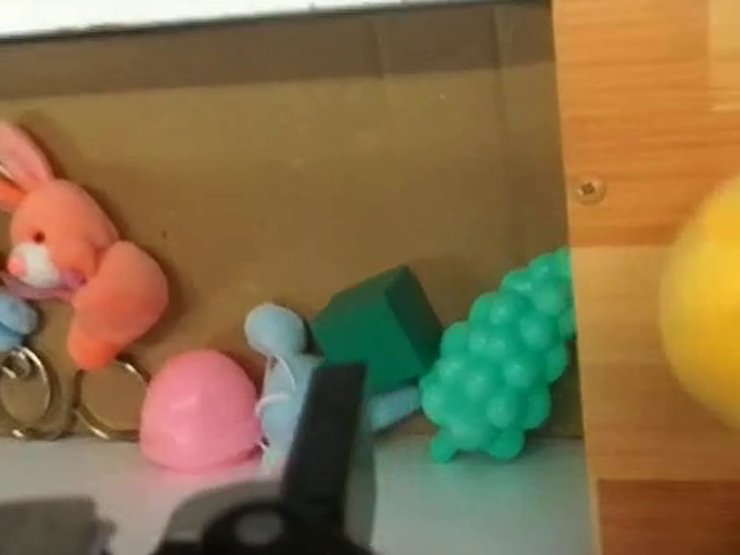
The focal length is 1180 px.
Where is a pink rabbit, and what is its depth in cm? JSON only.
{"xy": [71, 261], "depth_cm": 39.7}
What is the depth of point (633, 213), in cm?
28.8
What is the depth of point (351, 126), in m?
0.394
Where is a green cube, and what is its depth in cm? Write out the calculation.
Pixel: (378, 325)
Endpoints: (354, 284), (404, 384)
Span in the image = √((404 − 354)² + (384 − 284)²) = 112 px
Actual span ≈ 3.8 cm
Depth = focal length × actual span / span in the image = 1180 × 3.8 / 112 = 40.0 cm
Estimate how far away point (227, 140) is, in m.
0.404
